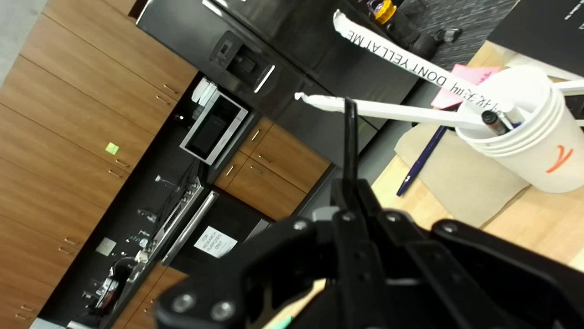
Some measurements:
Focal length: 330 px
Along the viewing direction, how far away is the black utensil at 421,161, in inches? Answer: 20.0
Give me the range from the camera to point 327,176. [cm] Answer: 281.2
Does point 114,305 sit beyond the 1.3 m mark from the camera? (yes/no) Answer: Yes
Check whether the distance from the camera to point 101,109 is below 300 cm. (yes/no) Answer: Yes
